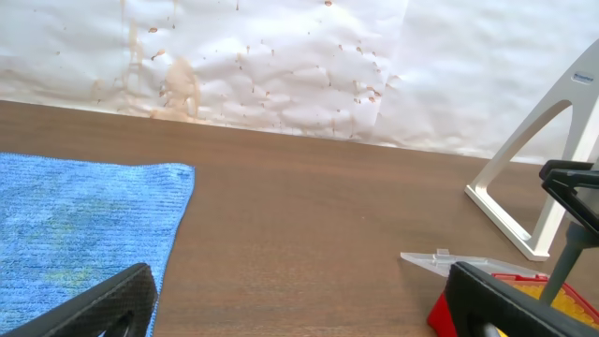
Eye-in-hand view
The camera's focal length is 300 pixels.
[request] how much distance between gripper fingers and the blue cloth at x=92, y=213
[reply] 339 mm
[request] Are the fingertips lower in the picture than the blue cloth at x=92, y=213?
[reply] yes
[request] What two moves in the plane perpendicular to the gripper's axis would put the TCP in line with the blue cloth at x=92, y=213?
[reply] 244 mm to the left, then 125 mm down
